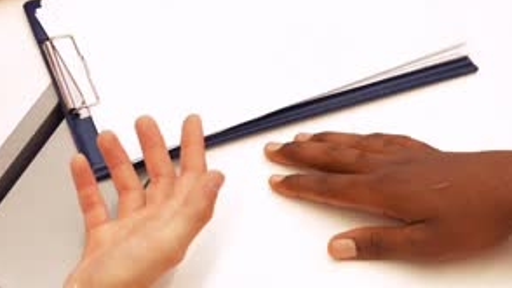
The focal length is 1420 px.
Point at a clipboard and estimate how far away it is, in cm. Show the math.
Pixel: (251, 126)
Endpoints: (56, 91), (471, 74)
Apparent size = √((471 − 56)² + (91 − 74)²) = 415 px
True size ≈ 29.8 cm
Depth = focal length × true size / apparent size = 1420 × 29.8 / 415 = 102.0 cm
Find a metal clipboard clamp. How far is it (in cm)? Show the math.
Pixel: (70, 75)
Endpoints: (54, 37), (87, 117)
Apparent size = √((87 − 54)² + (117 − 37)²) = 87 px
True size ≈ 6.3 cm
Depth = focal length × true size / apparent size = 1420 × 6.3 / 87 = 102.8 cm
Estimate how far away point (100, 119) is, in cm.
101.2
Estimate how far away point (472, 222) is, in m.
0.91
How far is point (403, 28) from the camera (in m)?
1.05
